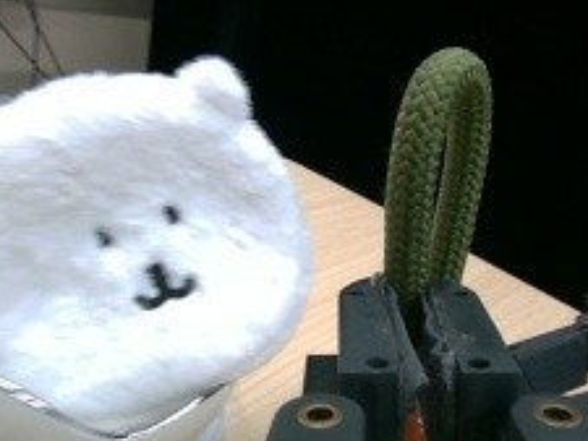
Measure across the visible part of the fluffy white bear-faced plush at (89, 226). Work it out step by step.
True size ≈ 12.4 cm
Opposite edges: (69, 76), (118, 428)
Apparent size = sqrt((118 - 69)^2 + (428 - 76)^2) = 355 px
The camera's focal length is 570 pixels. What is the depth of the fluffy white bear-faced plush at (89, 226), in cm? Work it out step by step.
Distance from the camera = focal length * true size / apparent size = 570 * 12.4 / 355 = 19.9 cm
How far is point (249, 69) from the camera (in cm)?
137.2
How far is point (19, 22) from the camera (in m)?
1.419
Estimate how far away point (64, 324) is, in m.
0.198
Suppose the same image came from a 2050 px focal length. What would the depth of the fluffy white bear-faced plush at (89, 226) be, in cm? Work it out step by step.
Distance from the camera = focal length * true size / apparent size = 2050 * 12.4 / 355 = 71.6 cm
